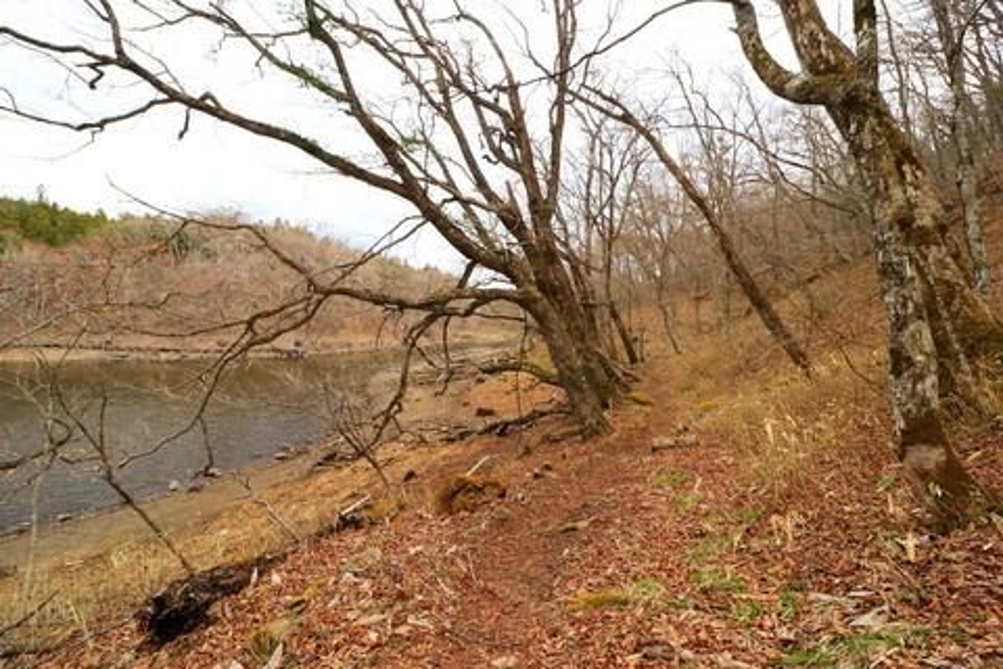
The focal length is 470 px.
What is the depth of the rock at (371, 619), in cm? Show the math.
Edge pixels: (357, 624), (388, 615)
Real size ≈ 25.2 cm
Size in pixels = √((388 - 357)² + (624 - 615)²) = 32 px
Depth = focal length × real size / size in pixels = 470 × 25.2 / 32 = 370.1 cm
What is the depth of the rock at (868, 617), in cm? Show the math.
Edge pixels: (850, 625), (888, 610)
Real size ≈ 20.8 cm
Size in pixels = √((888 - 850)² + (625 - 610)²) = 41 px
Depth = focal length × real size / size in pixels = 470 × 20.8 / 41 = 238.4 cm
